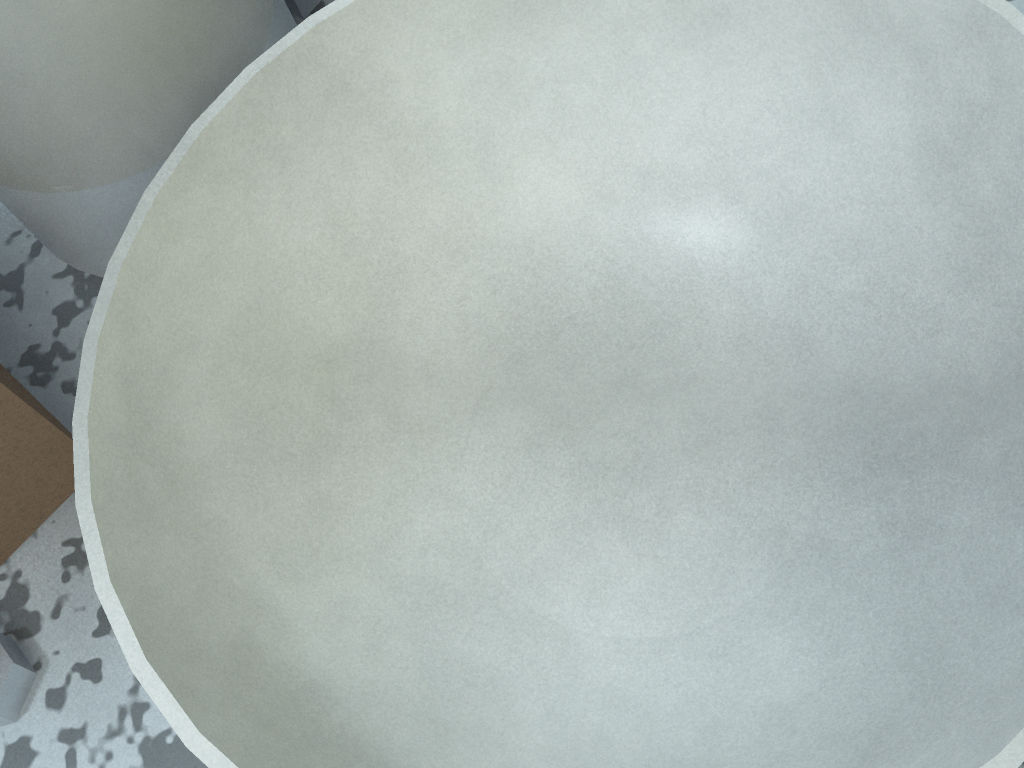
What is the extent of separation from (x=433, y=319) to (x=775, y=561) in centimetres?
9.4

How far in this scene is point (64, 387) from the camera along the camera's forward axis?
1.076 ft

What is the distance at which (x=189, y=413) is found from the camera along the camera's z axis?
269 millimetres

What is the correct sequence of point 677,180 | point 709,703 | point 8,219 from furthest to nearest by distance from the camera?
point 8,219 → point 677,180 → point 709,703

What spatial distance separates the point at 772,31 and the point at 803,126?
2.1 cm

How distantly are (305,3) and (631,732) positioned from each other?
0.22m

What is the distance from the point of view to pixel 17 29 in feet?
0.84

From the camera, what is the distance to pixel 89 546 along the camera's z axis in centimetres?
23.0

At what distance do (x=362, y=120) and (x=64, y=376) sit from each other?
104 millimetres

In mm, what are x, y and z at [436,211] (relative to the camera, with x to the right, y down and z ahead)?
(-17, -39, 303)

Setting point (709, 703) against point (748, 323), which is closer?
point (709, 703)

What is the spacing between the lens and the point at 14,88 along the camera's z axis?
0.27m

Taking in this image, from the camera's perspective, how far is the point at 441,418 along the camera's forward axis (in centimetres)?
29.7

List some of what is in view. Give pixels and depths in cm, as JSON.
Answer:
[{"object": "bowl", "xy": [577, 392], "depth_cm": 29.4}]

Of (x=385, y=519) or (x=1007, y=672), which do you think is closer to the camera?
(x=1007, y=672)

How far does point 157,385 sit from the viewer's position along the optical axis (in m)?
0.26

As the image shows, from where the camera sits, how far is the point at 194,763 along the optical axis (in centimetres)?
27.9

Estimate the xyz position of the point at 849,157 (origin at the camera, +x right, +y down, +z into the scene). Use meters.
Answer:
(0.072, -0.048, 0.281)
